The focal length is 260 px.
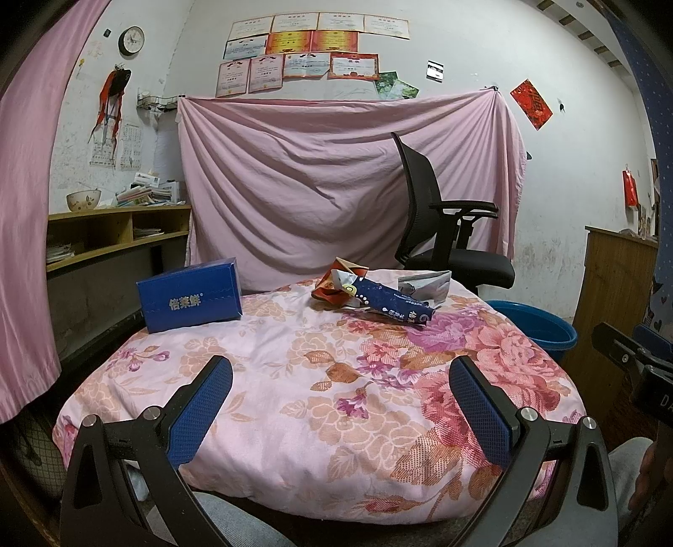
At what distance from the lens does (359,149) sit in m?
1.164

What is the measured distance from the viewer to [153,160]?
115.1 centimetres

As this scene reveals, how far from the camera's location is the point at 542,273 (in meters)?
1.391

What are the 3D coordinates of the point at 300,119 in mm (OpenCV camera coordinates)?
(-187, -826, 1099)

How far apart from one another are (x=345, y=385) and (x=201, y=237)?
1247mm

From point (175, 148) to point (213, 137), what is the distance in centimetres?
31.0

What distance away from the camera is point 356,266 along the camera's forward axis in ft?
1.364

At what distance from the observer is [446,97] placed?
1075 millimetres

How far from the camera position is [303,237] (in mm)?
1263

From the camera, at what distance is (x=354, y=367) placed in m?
0.256

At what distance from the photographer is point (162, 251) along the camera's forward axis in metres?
1.302

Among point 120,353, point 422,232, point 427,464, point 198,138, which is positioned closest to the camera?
point 427,464

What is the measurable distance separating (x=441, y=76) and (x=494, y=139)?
494mm

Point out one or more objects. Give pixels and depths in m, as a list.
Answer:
- red wrapper (329, 288): 0.391 m
- silver wrapper (425, 286): 0.348 m
- blue wrapper (393, 304): 0.330 m
- tabletop (295, 379): 0.233 m

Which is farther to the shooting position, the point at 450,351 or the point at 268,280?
the point at 268,280

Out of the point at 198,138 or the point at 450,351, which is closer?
the point at 450,351

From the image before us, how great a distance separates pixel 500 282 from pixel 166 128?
1891 millimetres

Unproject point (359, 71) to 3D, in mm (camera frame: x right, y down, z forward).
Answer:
(125, -1186, 1081)
